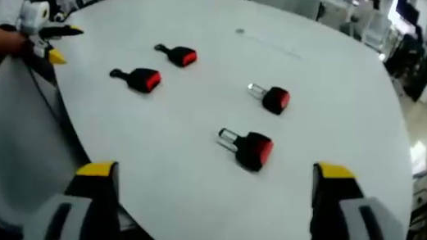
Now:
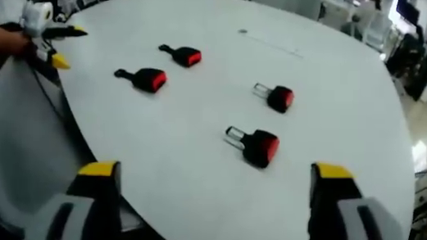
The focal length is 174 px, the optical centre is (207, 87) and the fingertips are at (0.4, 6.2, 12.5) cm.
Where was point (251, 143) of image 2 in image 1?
[244, 146]
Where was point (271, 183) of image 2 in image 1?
[266, 186]
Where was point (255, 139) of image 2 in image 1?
[248, 141]
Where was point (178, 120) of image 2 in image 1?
[172, 121]
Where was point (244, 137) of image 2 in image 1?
[237, 139]
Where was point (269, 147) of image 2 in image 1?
[262, 150]
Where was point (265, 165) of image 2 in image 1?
[259, 169]
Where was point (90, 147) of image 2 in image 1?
[85, 149]
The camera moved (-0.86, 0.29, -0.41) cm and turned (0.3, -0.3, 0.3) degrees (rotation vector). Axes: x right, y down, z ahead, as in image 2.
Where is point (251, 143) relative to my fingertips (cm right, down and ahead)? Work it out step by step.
In image 1: (244, 146)
Lens distortion: small
Corrected for the turn = (244, 146) rotated by (-0.3, 0.3, -0.3) degrees = (245, 147)
Parallax in x = 245 - 251 = -6 px, too small to triangulate
Depth: about 24.5 cm
Right of the camera: about 6.6 cm
Down from the camera: about 8.4 cm
From the fingertips = (right, down, depth) - fingertips = (6.6, 8.4, 24.5) - (0.4, 6.2, 12.5) = (6.2, 2.2, 12.0) cm
If I closed now, would that point be between the fingertips? no
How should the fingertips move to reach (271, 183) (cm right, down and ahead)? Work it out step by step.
In image 1: (266, 186)
Lens distortion: too large to triangulate
Depth: about 21.2 cm
Right of the camera: about 9.3 cm
Down from the camera: about 14.0 cm
From the fingertips = (right, down, depth) - fingertips = (9.3, 14.0, 21.2) - (0.4, 6.2, 12.5) = (8.9, 7.8, 8.7) cm
If I closed now, would that point be between the fingertips? no
